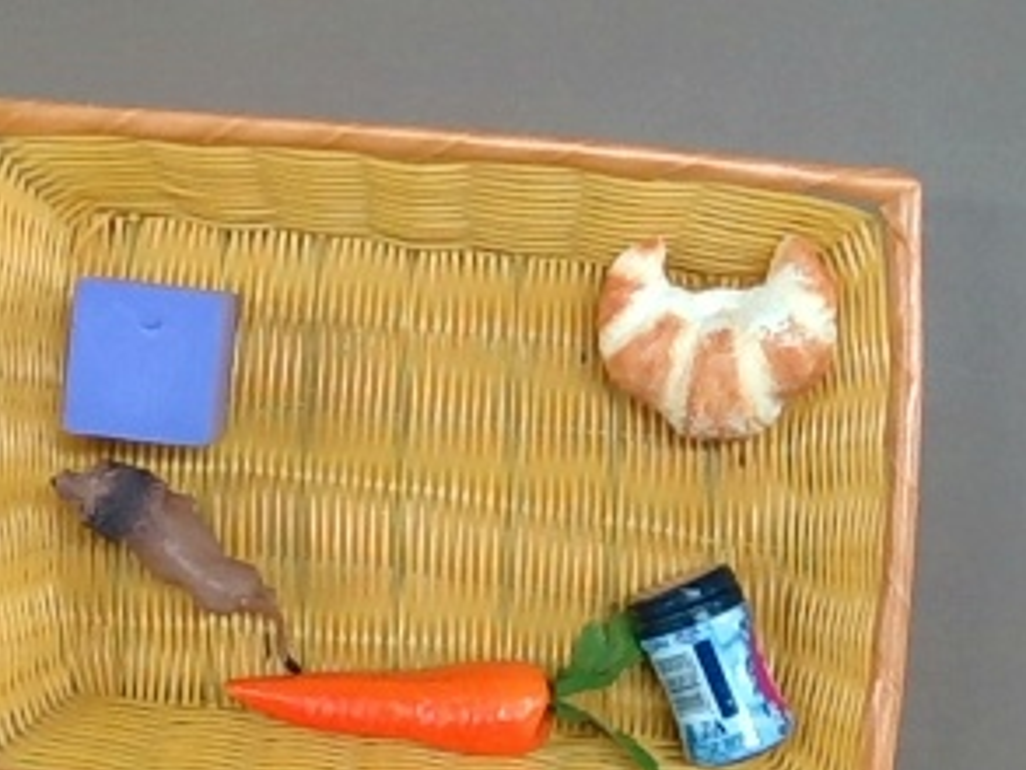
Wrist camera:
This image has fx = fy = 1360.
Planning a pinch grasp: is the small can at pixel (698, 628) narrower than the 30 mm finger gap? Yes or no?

no

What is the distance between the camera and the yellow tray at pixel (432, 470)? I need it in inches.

It's roughly 24.0 in from the lens.

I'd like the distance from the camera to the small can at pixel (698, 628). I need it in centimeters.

Roughly 56.6 cm.

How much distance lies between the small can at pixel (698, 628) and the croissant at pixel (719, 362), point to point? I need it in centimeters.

11.0 cm

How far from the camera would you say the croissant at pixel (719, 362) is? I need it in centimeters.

55.2 cm or so.

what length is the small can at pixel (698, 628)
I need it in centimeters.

Probably 7.9 cm.

